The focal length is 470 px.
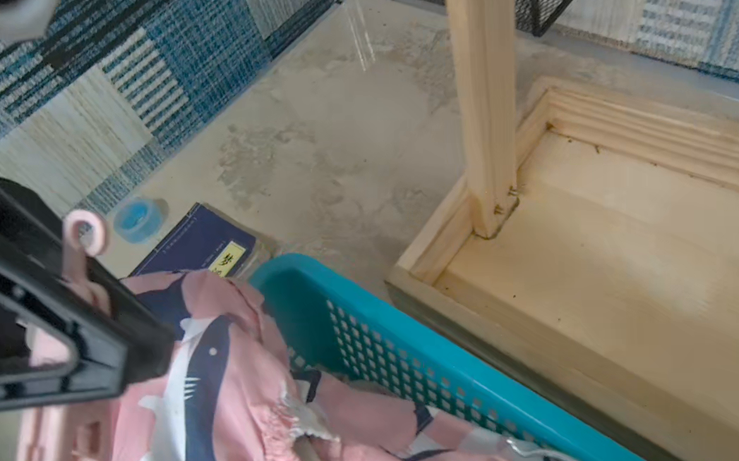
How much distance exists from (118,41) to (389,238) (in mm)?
420

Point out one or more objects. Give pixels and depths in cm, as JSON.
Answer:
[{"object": "pink clothespin", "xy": [42, 457], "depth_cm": 13.0}]

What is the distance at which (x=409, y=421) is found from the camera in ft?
0.82

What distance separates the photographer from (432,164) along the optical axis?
49.8cm

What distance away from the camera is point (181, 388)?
22.0cm

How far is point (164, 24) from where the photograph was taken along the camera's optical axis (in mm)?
639

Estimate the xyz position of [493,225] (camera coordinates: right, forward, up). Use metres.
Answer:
(0.107, 0.415, 0.002)

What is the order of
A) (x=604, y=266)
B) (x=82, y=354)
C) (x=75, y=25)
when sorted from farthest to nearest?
(x=75, y=25) → (x=604, y=266) → (x=82, y=354)

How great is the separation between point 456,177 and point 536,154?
0.08 metres

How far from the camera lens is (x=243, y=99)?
65.4cm

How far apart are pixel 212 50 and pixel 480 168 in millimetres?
488

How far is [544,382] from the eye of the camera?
0.30 metres

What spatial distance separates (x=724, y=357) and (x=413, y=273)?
0.725 ft

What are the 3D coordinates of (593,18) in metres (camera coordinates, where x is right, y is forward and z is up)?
(0.244, 0.548, 0.211)

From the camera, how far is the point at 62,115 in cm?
59.3

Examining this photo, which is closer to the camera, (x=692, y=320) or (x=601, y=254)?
(x=692, y=320)

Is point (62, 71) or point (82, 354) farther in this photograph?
point (62, 71)

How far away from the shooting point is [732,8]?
450mm
